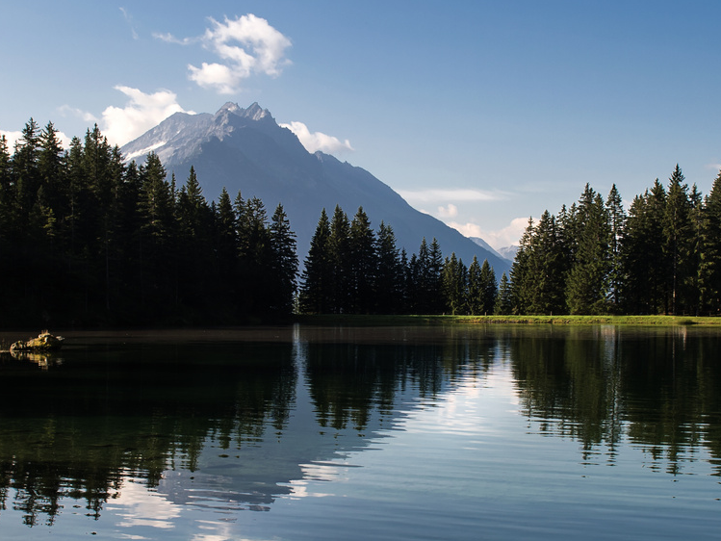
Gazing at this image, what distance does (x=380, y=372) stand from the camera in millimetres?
59149

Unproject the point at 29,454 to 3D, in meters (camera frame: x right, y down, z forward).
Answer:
(-9.68, 5.49, 26.85)

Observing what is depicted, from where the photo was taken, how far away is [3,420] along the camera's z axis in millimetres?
33966

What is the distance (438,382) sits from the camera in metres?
51.0

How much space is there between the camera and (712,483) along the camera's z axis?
2206 cm

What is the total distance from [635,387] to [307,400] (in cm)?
1744

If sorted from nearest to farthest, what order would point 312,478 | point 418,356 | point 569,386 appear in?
1. point 312,478
2. point 569,386
3. point 418,356

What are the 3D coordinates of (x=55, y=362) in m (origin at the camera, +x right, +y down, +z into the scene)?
(-21.21, 6.64, 64.49)

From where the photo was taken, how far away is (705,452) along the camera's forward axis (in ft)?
87.2

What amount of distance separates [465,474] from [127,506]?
889cm

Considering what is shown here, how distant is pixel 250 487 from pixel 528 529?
7639mm

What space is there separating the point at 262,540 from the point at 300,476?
6.72m

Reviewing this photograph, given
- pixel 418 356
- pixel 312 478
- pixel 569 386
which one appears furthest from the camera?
pixel 418 356

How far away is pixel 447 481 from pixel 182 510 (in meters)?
6.90

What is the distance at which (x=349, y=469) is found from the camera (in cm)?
2497

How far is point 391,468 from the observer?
25093 millimetres

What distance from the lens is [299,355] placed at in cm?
7534

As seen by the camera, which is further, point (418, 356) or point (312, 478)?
point (418, 356)

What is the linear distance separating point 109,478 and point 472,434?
12.9 metres

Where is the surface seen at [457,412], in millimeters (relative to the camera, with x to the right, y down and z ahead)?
(4057, 5957, 37250)

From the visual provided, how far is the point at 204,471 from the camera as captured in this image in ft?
80.6
